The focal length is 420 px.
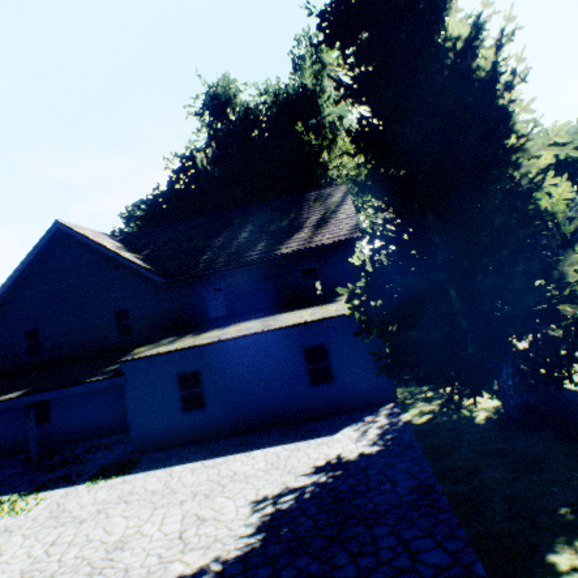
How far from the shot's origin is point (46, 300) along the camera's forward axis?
23.0 metres

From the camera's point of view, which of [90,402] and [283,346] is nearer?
[283,346]

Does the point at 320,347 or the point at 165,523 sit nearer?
the point at 165,523

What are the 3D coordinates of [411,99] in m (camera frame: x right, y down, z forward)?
(3.14, -4.85, 10.15)

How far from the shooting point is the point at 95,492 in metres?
12.8

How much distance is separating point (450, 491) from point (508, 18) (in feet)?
38.1

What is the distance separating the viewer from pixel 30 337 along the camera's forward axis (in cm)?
2336

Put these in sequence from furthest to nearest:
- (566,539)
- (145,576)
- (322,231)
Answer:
(322,231), (145,576), (566,539)

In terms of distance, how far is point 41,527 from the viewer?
11046mm

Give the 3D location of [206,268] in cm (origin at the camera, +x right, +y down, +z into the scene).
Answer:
(-419, -116, 2176)

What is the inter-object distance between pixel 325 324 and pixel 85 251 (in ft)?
47.5

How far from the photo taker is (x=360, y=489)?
8.84 metres

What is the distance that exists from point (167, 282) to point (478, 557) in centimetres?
1838

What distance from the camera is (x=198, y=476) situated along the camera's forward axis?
12055 mm

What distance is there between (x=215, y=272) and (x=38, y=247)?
9768 millimetres

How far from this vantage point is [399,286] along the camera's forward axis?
419 inches

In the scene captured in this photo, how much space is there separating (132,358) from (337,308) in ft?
26.9

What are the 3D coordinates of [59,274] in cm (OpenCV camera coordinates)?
(-1221, -87, 2299)

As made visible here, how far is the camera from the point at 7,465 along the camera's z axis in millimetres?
19810

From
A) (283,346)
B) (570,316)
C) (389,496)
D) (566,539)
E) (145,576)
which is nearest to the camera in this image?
(566,539)

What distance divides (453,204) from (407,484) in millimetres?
6239

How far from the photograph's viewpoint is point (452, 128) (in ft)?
32.4

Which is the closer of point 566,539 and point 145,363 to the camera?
point 566,539
